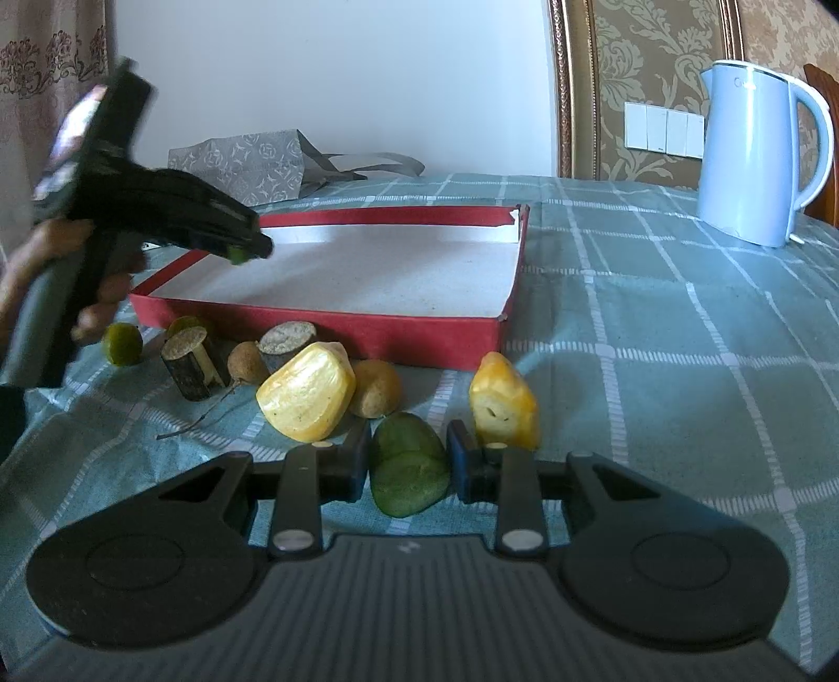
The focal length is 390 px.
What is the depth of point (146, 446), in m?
0.181
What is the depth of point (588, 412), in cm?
17.5
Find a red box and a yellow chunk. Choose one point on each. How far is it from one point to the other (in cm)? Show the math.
Red box: at (409, 285), depth ≈ 30.0 cm
Yellow chunk: at (304, 398), depth ≈ 16.9 cm
Offset across the image ≈ 8.1 cm
Depth offset = 30.0 - 16.9 = 13.1 cm
Straight-line distance = √(offset across the image² + depth offset²) = √(8.1² + 13.1²) = 15.4 cm
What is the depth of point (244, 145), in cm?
55.7
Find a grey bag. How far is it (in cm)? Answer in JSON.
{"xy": [260, 169], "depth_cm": 57.2}
